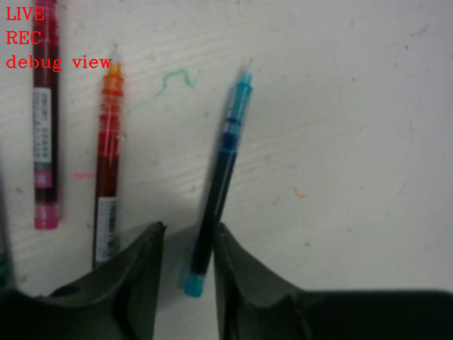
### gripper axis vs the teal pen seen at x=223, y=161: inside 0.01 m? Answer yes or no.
No

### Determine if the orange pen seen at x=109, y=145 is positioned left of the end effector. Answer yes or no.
Yes

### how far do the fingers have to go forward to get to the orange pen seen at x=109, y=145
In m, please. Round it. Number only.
0.02

